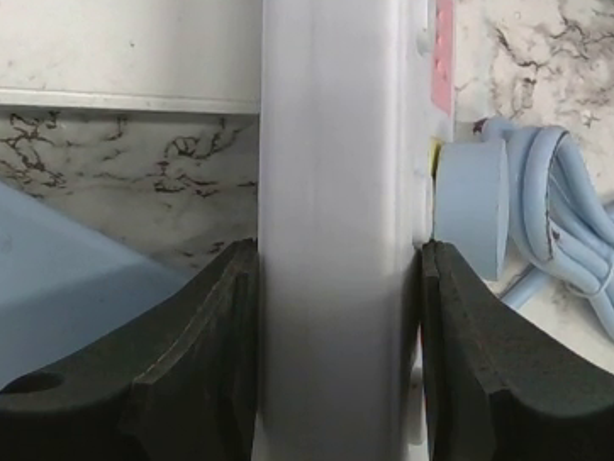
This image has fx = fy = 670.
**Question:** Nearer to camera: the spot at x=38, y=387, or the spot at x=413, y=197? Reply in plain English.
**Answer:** The nearer to the camera, of the spot at x=38, y=387 and the spot at x=413, y=197, is the spot at x=38, y=387.

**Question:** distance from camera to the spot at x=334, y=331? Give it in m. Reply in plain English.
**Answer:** In this image, the depth of the spot at x=334, y=331 is roughly 0.128 meters.

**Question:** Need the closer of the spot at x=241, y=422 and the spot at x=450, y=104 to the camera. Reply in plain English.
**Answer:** Between the spot at x=241, y=422 and the spot at x=450, y=104, the one closer to the camera is the spot at x=241, y=422.

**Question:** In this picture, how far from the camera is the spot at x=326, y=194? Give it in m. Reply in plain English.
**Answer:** From the viewpoint of this photo, the spot at x=326, y=194 is 0.127 meters away.

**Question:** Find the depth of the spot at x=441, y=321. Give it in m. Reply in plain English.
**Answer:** In camera coordinates, the spot at x=441, y=321 has a depth of 0.099 meters.

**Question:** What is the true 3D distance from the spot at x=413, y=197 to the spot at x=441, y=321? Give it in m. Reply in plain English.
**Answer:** A straight line from the spot at x=413, y=197 to the spot at x=441, y=321 would be 0.039 meters long.

